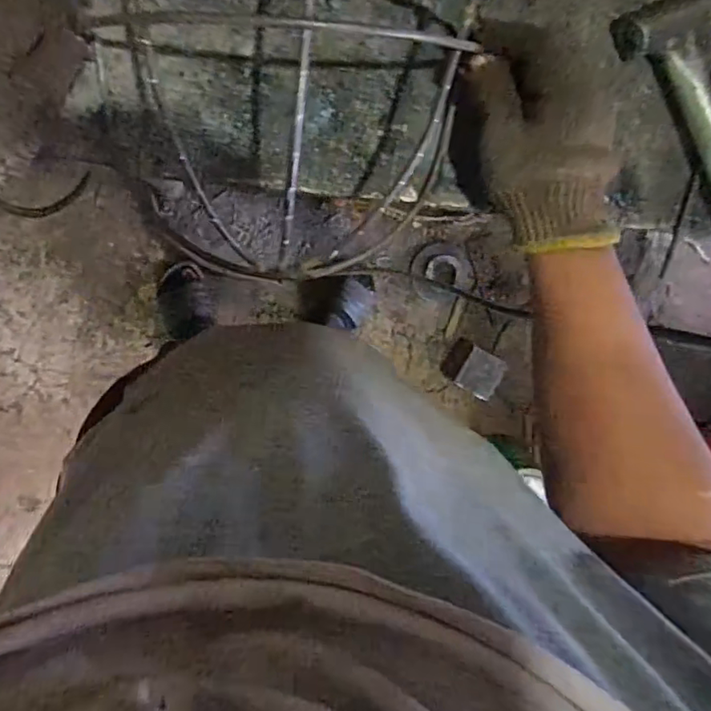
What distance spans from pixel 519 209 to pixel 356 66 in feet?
0.485

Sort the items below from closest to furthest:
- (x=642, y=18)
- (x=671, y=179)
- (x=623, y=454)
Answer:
(x=623, y=454) → (x=642, y=18) → (x=671, y=179)

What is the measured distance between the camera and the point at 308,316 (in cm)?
116.8

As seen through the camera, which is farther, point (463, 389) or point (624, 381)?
point (463, 389)

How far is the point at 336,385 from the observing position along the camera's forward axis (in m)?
0.313

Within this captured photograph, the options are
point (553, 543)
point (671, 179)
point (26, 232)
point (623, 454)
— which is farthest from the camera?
point (26, 232)

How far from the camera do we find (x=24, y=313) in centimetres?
117.4

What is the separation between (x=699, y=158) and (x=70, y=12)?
435 mm

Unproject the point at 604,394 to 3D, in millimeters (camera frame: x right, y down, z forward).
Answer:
(147, 21, 344)

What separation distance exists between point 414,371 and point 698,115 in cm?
96.7

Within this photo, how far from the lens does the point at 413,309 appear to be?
1.331 metres

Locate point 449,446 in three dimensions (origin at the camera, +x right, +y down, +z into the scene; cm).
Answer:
(5.3, 5.0, 33.2)

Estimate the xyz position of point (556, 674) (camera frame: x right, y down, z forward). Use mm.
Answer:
(60, 94, 182)

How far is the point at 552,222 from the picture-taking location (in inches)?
13.54

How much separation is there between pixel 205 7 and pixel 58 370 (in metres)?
1.073

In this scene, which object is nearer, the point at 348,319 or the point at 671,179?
the point at 671,179

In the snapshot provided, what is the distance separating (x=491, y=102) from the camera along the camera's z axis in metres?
0.338

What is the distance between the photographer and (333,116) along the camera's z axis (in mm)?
367

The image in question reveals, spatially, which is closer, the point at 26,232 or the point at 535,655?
the point at 535,655

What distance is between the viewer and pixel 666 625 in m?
0.260

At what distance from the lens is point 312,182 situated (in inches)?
14.56

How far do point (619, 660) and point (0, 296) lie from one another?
4.152 feet

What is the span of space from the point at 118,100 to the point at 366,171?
163 millimetres
